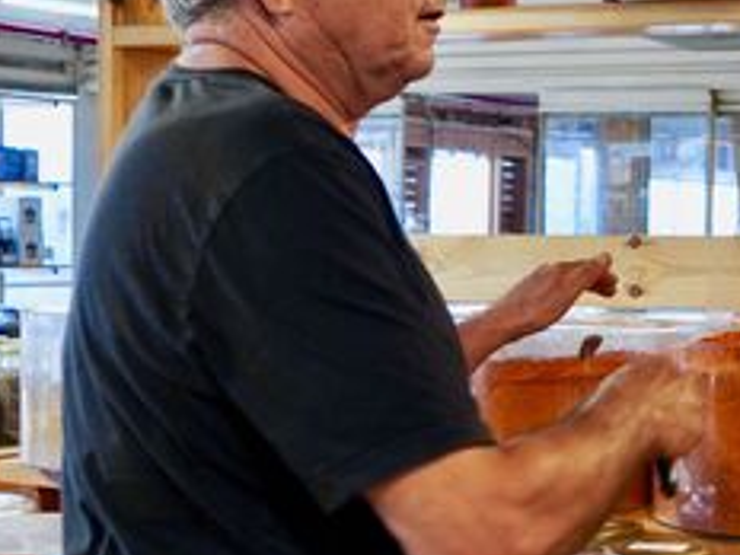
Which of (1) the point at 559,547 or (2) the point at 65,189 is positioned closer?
(1) the point at 559,547

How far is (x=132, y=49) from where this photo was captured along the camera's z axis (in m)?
2.03

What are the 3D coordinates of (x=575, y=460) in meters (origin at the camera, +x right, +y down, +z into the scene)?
(0.14, 0.13, 1.12)

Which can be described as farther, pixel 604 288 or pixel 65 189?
pixel 65 189

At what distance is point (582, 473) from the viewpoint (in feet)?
3.65

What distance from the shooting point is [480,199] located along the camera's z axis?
11.0m

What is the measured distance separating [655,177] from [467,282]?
7219 mm

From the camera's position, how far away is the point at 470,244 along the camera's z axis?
79.0 inches

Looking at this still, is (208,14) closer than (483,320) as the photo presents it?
Yes

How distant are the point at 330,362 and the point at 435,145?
949 cm

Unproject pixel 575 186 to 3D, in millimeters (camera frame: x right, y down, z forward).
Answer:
(1211, -535, 9471)

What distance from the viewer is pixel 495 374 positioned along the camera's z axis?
169 cm

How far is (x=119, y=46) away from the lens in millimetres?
2023

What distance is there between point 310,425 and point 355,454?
4cm

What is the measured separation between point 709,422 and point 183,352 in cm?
62

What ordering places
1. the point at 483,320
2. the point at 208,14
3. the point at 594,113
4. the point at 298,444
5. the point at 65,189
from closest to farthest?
the point at 298,444 → the point at 208,14 → the point at 483,320 → the point at 594,113 → the point at 65,189

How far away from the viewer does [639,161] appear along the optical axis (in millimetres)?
9066

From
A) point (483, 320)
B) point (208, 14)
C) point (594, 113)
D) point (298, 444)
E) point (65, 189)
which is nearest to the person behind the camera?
point (298, 444)

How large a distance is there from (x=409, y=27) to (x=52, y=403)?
0.94m

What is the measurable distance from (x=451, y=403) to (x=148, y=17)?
1.08 m

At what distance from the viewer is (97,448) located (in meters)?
1.22

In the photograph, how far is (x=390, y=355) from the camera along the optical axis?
108 cm

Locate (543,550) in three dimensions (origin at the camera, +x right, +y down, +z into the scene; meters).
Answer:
(0.12, 0.18, 1.09)
